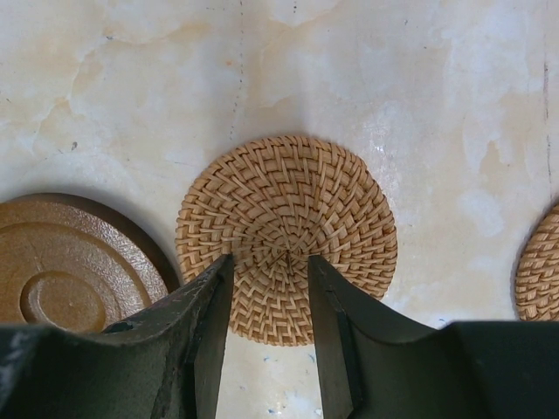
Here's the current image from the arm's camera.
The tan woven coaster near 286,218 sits 0.143 m from the camera.
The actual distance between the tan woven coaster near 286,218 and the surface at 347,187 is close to 0.028 m.
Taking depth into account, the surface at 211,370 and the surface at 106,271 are 0.082 m apart.
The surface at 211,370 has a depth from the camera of 0.095 m.
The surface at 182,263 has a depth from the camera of 0.152 m.
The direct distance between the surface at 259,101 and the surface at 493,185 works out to 0.105 m.
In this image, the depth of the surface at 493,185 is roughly 0.144 m.
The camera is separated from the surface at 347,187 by 0.140 m.
